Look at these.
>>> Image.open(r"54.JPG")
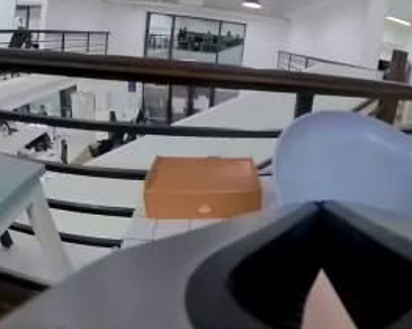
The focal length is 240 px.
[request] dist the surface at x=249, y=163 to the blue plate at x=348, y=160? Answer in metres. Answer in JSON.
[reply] {"estimate_m": 0.35}
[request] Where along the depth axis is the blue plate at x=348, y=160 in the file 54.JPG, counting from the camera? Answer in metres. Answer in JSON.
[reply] {"estimate_m": 0.26}
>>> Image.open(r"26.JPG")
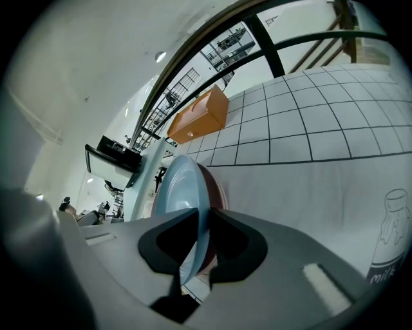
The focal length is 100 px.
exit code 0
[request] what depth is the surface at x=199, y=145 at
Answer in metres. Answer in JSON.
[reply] {"estimate_m": 0.32}
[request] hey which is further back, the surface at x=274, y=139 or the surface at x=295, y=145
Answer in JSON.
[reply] {"estimate": "surface at x=274, y=139"}
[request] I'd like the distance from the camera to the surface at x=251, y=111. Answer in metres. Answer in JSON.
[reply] {"estimate_m": 0.23}
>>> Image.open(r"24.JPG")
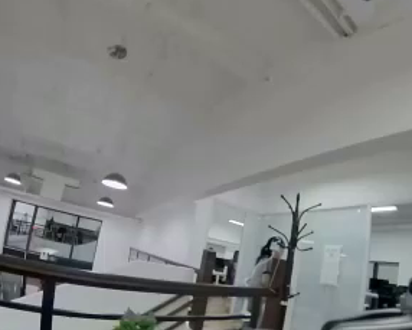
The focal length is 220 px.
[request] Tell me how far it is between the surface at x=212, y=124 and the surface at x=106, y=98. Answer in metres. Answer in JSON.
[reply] {"estimate_m": 2.00}
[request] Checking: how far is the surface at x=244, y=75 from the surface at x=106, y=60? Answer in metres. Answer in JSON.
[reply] {"estimate_m": 2.03}
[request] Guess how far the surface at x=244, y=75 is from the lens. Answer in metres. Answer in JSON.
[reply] {"estimate_m": 2.94}
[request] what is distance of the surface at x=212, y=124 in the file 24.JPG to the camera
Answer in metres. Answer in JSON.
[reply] {"estimate_m": 3.74}
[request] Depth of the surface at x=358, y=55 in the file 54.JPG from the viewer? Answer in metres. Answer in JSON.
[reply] {"estimate_m": 2.87}
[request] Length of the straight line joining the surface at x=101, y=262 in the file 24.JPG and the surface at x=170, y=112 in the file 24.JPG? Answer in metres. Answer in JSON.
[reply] {"estimate_m": 5.21}
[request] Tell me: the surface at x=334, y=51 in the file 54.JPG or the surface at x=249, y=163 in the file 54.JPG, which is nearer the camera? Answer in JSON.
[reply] {"estimate": "surface at x=249, y=163 in the file 54.JPG"}
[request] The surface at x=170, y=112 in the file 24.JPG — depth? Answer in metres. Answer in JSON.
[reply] {"estimate_m": 4.05}
